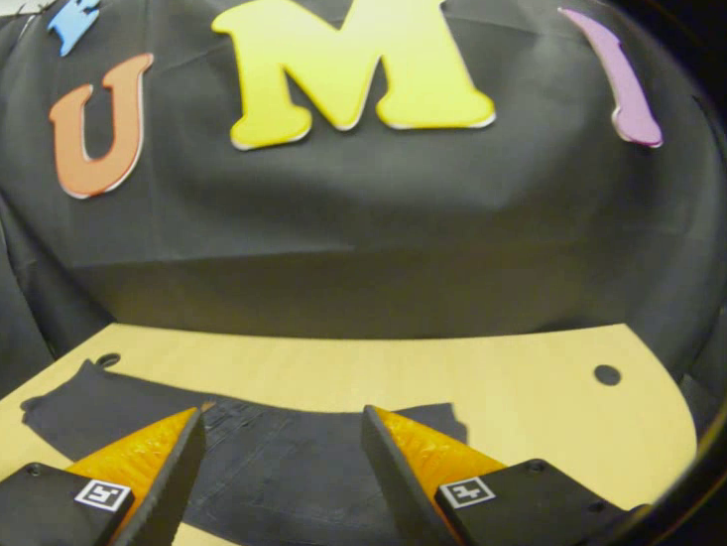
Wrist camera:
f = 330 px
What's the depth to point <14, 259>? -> About 38.6 cm.
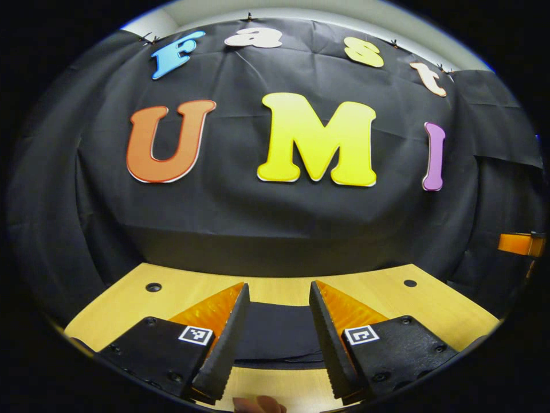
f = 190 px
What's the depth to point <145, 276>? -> About 46.3 cm.
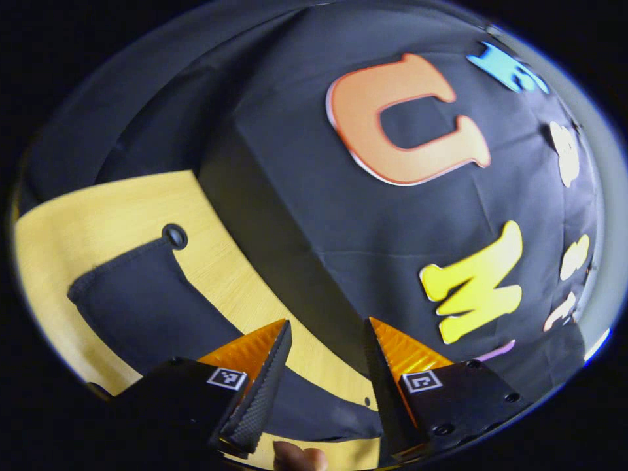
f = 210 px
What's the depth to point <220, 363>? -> About 8.0 cm.
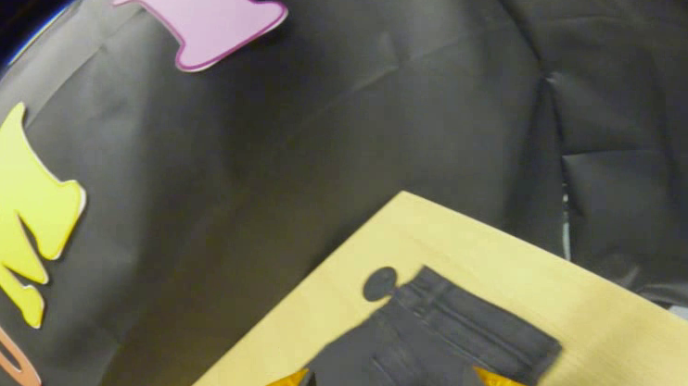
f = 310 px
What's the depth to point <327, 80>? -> About 44.1 cm.
